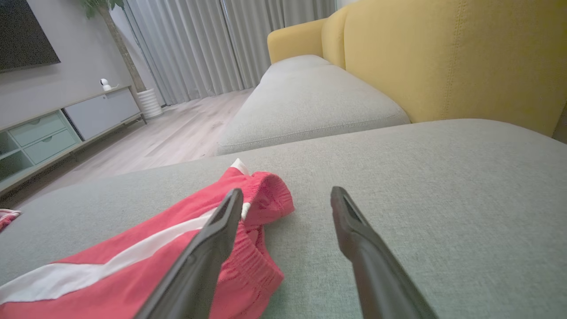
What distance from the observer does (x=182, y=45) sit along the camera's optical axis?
3286 mm

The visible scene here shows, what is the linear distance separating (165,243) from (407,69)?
2.247 ft

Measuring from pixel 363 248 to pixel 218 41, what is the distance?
3930 mm

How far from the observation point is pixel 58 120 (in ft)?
5.736

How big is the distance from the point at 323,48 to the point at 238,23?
1.654m

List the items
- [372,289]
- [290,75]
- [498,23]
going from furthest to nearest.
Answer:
1. [290,75]
2. [498,23]
3. [372,289]

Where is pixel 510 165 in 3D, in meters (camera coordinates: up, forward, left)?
(0.013, 0.244, -0.266)

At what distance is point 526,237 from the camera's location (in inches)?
6.60

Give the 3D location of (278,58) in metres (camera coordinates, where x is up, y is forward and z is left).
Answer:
(1.425, 2.597, 0.066)

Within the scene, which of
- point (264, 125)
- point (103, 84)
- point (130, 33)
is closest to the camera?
point (264, 125)

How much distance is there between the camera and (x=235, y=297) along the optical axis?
5.62 inches

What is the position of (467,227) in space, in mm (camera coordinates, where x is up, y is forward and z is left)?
(-44, 186, -162)

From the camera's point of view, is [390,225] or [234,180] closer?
[390,225]

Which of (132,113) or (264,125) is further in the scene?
(132,113)

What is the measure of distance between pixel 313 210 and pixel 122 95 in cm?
308.7

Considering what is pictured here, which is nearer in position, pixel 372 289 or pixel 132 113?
pixel 372 289

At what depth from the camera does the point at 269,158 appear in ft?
1.205

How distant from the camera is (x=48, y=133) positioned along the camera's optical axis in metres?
1.669

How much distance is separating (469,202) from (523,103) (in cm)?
44.6

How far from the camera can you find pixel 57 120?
174.8cm

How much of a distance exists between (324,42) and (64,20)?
277.9 centimetres

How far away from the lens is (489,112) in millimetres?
457

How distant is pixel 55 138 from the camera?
1717 mm
